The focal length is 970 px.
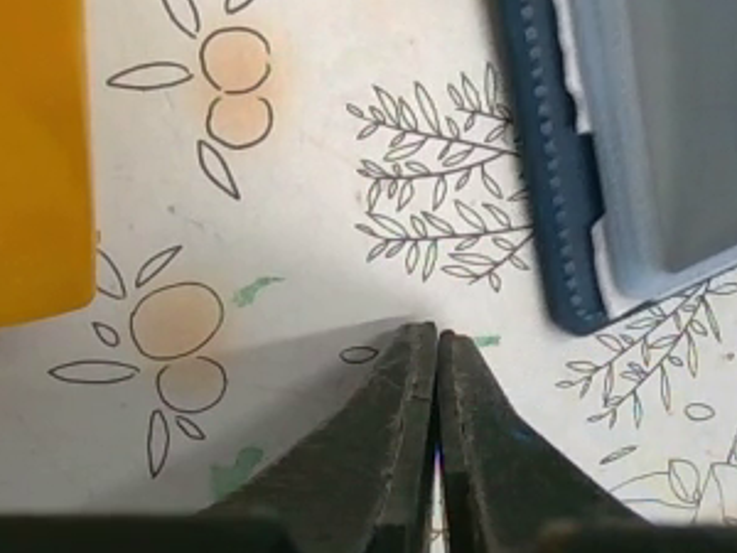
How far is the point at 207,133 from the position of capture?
0.428ft

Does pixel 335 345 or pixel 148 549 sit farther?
pixel 335 345

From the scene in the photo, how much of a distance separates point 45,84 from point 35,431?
80 millimetres

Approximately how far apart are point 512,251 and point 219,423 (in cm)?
5.2

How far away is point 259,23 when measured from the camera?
0.129 meters

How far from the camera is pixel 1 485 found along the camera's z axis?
13.4 cm

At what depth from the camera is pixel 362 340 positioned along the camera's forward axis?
0.148 metres

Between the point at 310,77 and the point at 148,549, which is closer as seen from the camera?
the point at 148,549

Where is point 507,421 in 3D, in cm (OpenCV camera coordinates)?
(1.5, 1.5, 10.2)

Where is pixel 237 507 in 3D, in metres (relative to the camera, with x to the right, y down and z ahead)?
(-0.011, 0.019, 0.081)

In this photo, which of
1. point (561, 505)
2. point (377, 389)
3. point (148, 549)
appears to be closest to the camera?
point (148, 549)

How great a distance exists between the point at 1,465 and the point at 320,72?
0.223 feet

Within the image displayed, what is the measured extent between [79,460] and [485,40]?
8.3 cm

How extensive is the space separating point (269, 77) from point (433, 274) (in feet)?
0.130

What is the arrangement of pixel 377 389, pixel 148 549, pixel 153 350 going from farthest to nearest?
pixel 153 350 > pixel 377 389 > pixel 148 549

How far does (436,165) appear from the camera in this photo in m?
0.144

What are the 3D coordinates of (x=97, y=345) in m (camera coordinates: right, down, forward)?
(-0.036, 0.009, 0.133)

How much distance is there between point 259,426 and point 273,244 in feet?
0.091

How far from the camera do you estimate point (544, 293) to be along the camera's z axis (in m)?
0.158

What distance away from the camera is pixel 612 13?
0.135m

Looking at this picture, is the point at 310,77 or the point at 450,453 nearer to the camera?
the point at 450,453

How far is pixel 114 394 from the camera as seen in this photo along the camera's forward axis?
0.446 feet

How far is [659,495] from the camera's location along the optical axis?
0.181 m
